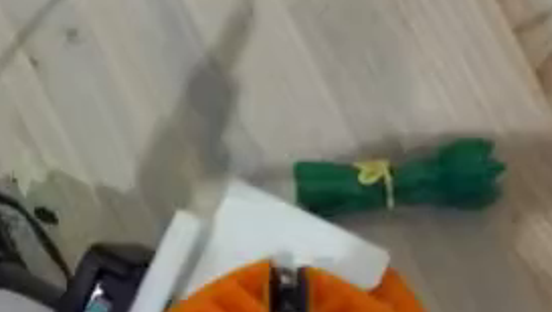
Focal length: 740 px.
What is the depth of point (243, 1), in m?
0.38
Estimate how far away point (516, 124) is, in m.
0.36
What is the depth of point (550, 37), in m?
0.35
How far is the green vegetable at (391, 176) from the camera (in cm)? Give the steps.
Real size ≈ 9.8 cm
Endpoints: (294, 182), (504, 171)
Size in the image = √((504 − 294)² + (182 − 171)²) = 210 px
Depth = focal length × real size ÷ size in the image = 740 × 9.8 ÷ 210 = 34.5 cm
